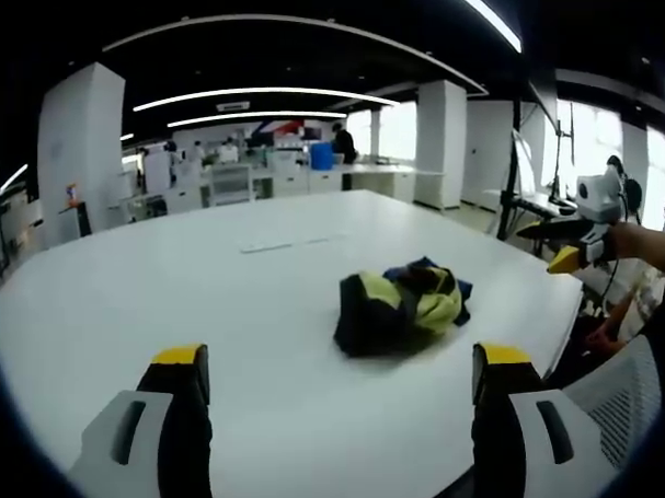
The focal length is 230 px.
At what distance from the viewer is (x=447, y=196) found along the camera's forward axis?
4127 mm

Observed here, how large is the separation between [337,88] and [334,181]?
12.459 ft

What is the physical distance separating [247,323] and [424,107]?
504.5cm

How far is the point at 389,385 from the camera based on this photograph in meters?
0.224

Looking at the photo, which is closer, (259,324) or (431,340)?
(431,340)

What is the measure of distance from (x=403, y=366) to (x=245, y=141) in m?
6.566

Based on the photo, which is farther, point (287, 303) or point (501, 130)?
point (501, 130)

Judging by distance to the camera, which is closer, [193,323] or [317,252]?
[193,323]

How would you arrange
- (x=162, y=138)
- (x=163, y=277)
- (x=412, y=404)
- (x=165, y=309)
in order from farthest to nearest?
(x=162, y=138) → (x=163, y=277) → (x=165, y=309) → (x=412, y=404)

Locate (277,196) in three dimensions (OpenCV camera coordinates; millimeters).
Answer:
(-601, -575, 2462)

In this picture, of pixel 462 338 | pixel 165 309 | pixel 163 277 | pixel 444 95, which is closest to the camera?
pixel 462 338

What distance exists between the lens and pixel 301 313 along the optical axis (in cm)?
34.8

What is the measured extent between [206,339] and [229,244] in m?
0.356

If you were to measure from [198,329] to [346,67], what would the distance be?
4.888 m

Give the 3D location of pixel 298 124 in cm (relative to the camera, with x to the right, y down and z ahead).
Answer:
(-95.5, -343.7, 573.0)

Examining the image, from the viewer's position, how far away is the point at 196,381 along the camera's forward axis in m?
0.069

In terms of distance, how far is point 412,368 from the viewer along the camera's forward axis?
24.4 cm

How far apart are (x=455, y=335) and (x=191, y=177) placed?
8.496 feet

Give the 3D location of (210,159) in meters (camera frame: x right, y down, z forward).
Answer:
(-3.125, -2.291, 5.069)

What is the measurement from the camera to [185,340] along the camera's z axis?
0.886ft

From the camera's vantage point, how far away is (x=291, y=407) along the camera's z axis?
0.200 meters

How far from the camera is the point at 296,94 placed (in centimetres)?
537.2

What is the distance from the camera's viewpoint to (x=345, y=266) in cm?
49.0
